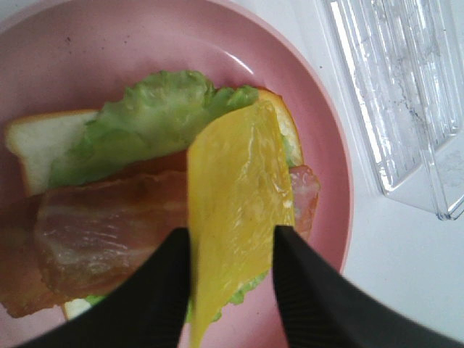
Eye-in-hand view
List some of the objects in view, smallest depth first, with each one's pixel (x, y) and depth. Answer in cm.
- bacon slice: [22, 291]; 13.0 cm
- bread slice: [38, 140]; 13.2 cm
- bacon slice: [90, 238]; 13.2 cm
- pink plate: [56, 55]; 14.5 cm
- green lettuce leaf: [163, 113]; 15.0 cm
- green lettuce leaf: [238, 298]; 17.6 cm
- bacon slice: [306, 185]; 18.5 cm
- bread slice: [288, 128]; 18.7 cm
- clear plastic container: [402, 64]; 27.4 cm

